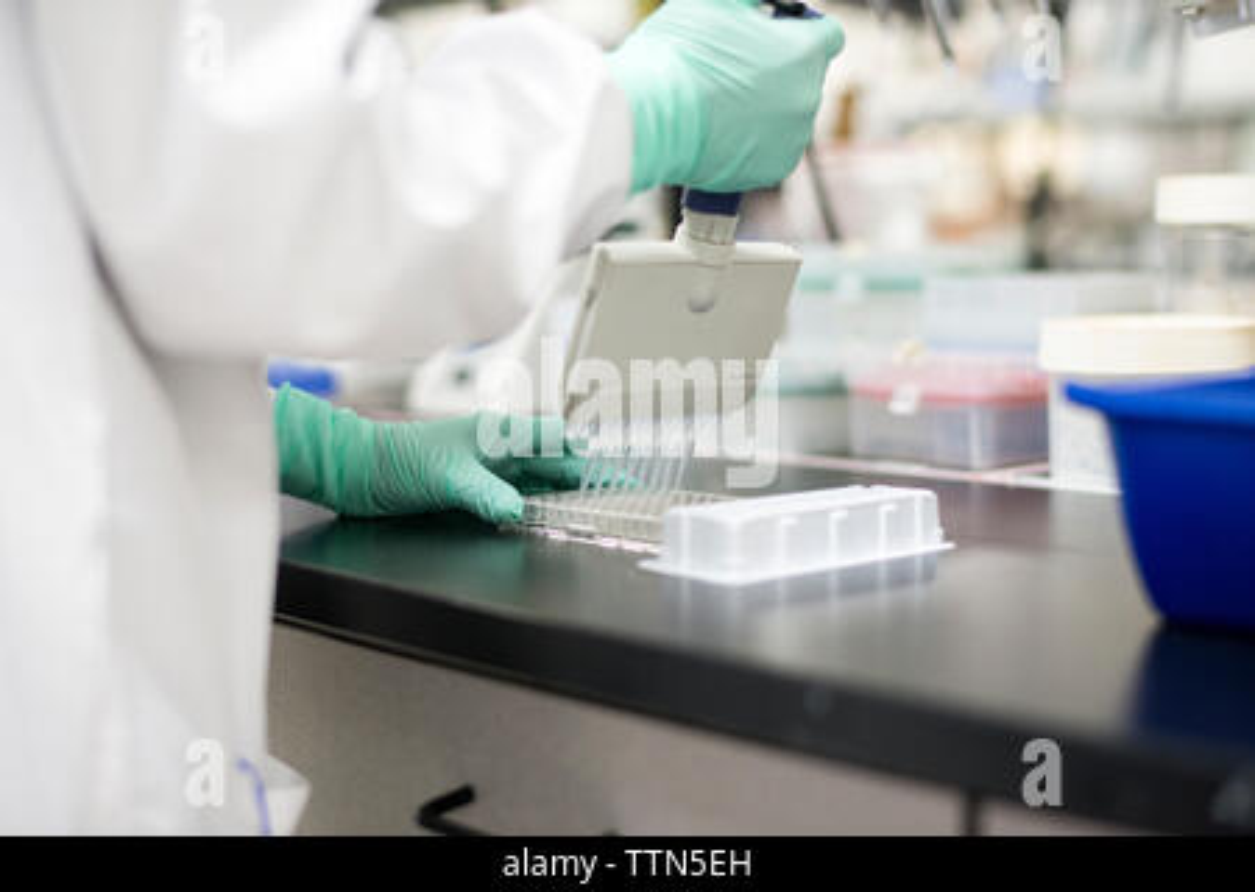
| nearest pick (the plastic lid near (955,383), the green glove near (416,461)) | green glove |
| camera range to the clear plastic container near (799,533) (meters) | 1.03 |
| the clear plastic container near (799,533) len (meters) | 0.14 |
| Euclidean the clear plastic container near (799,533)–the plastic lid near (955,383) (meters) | 0.42 |
